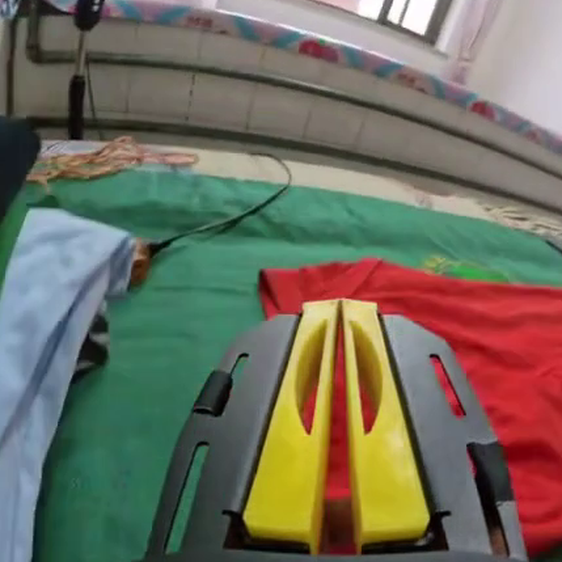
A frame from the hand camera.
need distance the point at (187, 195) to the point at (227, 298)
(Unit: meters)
Around 0.240 meters, point to point.
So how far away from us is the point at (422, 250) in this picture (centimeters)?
63.1 centimeters.
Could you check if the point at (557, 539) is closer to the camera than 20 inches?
yes
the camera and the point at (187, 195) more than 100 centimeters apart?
no
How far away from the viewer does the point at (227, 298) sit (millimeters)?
Somewhere near 409 millimeters.
